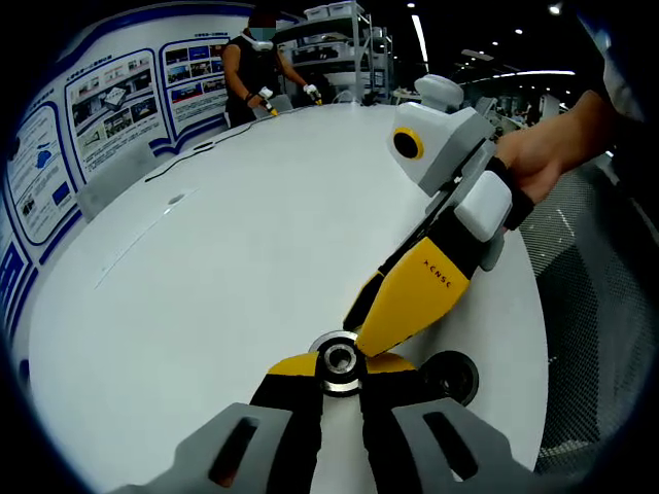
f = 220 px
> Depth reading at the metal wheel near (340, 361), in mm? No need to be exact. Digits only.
126
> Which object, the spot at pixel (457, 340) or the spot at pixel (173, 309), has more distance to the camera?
spot at pixel (173, 309)
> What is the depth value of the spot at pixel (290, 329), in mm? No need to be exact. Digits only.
158
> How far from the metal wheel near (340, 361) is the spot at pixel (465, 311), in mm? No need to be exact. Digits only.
112
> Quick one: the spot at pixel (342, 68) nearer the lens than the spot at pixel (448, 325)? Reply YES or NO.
NO
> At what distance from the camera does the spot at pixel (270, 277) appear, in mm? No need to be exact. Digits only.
197
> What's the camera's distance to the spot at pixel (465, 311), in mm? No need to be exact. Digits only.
155
